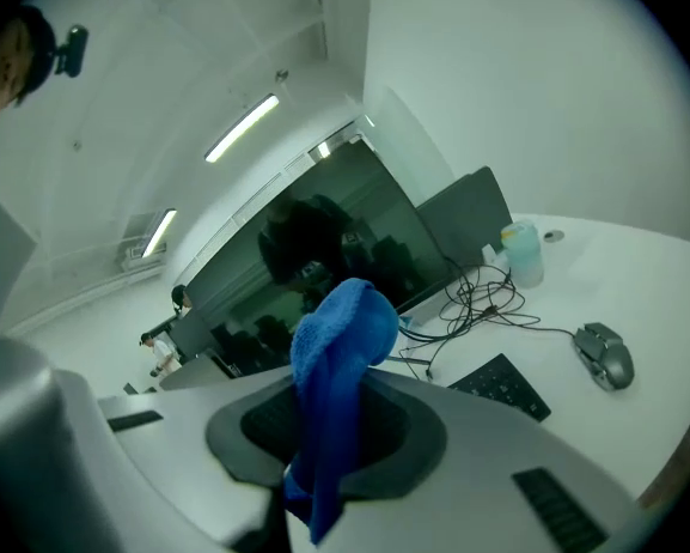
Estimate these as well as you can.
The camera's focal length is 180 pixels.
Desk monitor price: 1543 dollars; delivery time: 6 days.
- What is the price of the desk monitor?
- The desk monitor costs 1543 dollars.
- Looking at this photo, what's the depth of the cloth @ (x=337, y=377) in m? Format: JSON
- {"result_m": 0.082}
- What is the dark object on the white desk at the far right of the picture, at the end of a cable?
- A computer mouse.
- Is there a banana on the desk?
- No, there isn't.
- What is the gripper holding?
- The gripper is holding a blue cloth.
